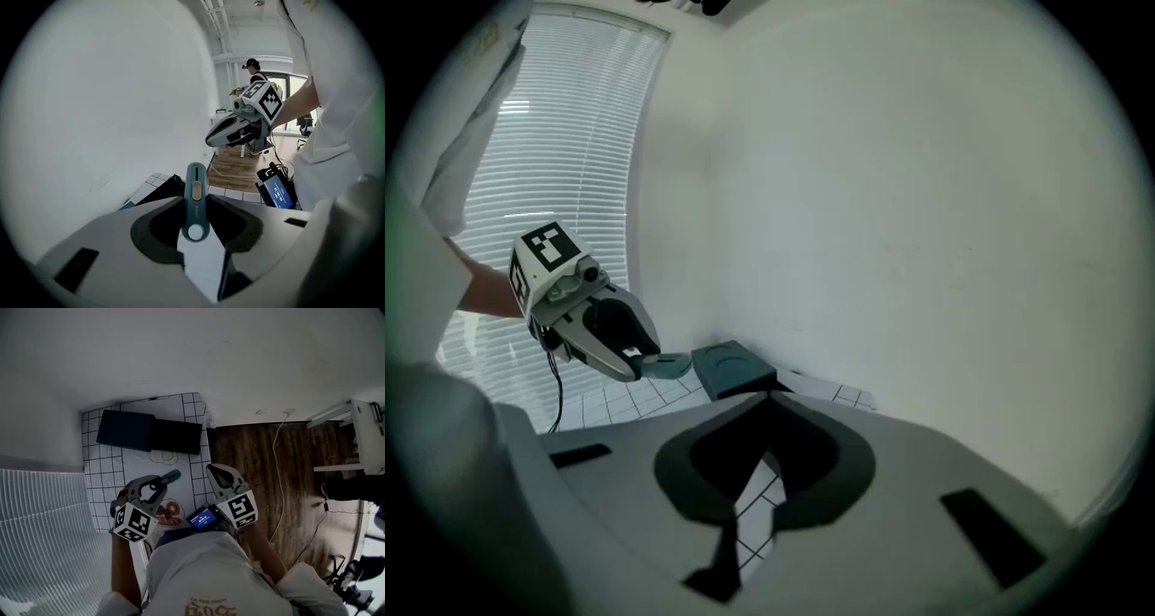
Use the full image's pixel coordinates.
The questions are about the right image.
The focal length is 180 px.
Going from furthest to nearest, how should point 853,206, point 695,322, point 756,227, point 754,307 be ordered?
point 695,322
point 754,307
point 756,227
point 853,206

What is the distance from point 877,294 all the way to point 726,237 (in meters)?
0.495

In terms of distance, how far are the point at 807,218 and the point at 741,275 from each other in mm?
273

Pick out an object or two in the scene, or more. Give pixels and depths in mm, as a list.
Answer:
- box [726,365]: 431 mm

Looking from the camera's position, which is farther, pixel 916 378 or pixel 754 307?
pixel 754 307

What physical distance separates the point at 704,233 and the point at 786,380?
58.5 centimetres

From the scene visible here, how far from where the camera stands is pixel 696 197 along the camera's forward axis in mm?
595

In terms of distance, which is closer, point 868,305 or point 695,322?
point 868,305

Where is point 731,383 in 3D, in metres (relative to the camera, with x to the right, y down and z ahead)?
(-0.082, 0.161, 0.352)

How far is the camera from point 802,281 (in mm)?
449

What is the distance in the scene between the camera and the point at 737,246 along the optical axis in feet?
1.869

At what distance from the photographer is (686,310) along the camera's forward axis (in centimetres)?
61.5

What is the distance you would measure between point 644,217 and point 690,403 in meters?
0.566

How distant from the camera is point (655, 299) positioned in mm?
537

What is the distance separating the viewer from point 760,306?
0.550 meters

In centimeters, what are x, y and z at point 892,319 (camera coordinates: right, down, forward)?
(24.8, 2.7, 32.8)

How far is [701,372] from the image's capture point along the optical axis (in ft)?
1.390

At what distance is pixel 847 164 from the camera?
32.2 centimetres
